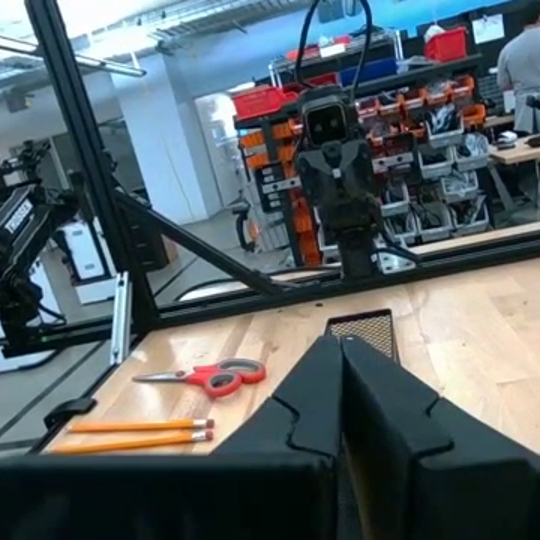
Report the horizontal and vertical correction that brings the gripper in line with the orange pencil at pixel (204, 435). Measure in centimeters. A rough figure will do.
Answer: 9 cm to the left / 25 cm down
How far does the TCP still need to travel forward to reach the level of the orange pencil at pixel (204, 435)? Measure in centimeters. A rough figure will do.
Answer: 28 cm
